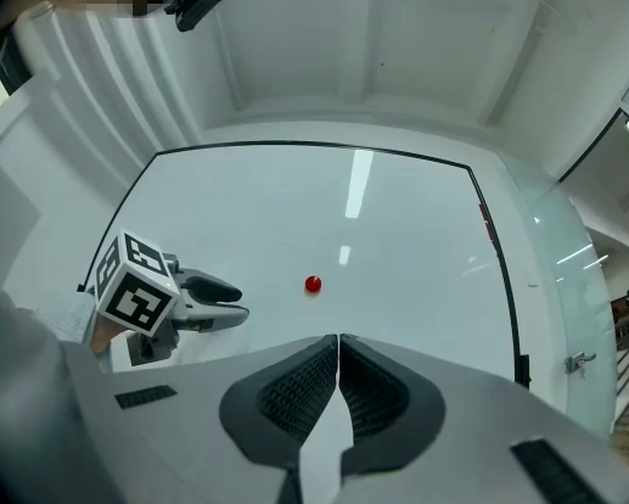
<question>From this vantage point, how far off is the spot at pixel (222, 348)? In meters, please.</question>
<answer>About 0.300 m.</answer>
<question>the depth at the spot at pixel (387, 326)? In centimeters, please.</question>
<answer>About 29.2 cm.</answer>
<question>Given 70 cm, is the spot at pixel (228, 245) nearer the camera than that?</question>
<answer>Yes.</answer>
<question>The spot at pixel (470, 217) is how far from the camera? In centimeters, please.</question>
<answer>About 36.7 cm.</answer>
